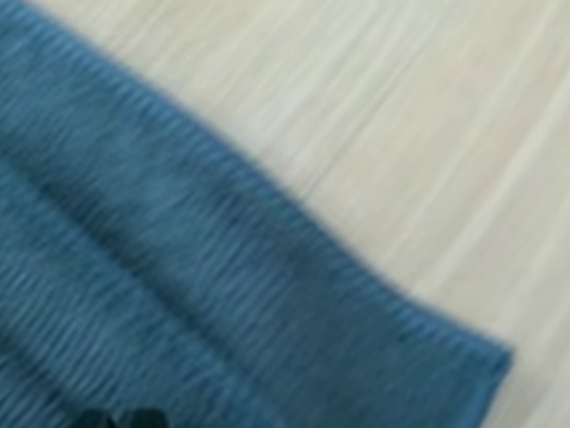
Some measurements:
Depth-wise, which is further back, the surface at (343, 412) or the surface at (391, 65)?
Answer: the surface at (391, 65)
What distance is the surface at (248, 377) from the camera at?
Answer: 122 millimeters
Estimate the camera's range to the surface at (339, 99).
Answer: 147 millimeters
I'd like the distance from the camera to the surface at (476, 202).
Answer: 142 millimeters
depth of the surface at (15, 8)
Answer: 149 millimeters
